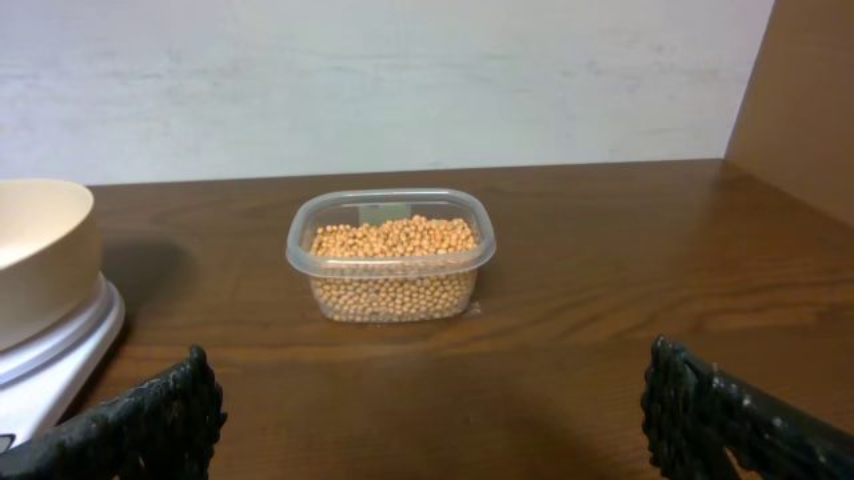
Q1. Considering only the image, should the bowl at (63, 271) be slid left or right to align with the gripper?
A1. right

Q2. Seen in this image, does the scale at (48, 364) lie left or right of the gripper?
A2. left

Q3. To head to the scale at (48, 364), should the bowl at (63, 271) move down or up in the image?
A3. down

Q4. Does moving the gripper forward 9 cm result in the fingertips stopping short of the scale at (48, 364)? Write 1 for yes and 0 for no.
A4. 1

